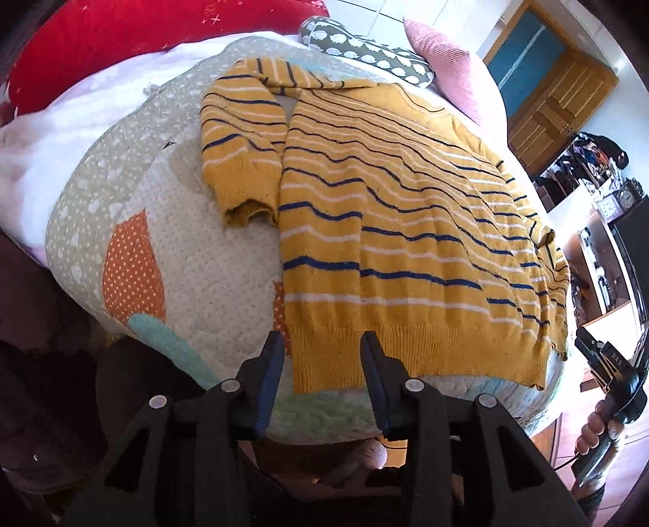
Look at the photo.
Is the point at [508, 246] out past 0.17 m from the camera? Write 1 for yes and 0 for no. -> 1
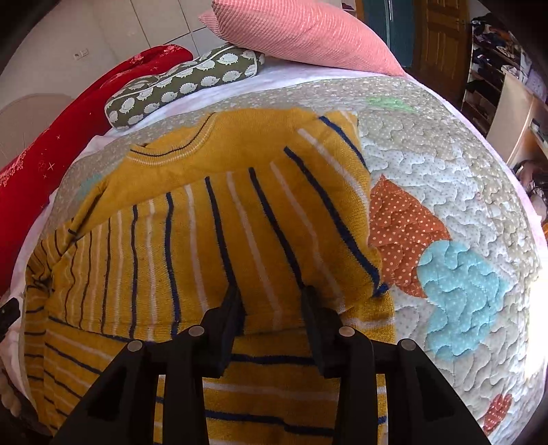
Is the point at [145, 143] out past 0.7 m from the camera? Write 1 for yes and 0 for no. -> 0
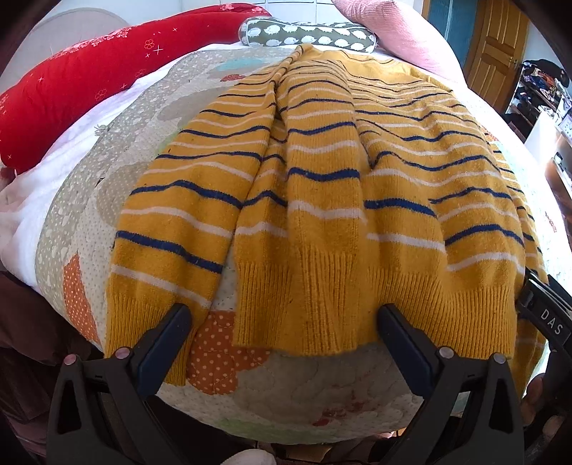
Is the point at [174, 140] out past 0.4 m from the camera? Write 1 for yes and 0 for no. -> 0
